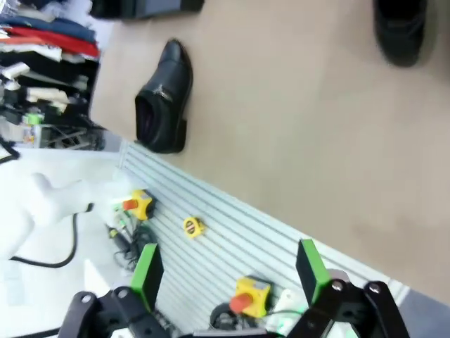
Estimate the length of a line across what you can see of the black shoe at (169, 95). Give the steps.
Real span ≈ 10.3 cm
Opposite edges: (139, 92), (187, 98)
Apparent span = sqrt((187 - 139)^2 + (98 - 92)^2) = 48 px
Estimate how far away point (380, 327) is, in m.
0.071
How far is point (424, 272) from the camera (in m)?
0.258
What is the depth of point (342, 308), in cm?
8.8
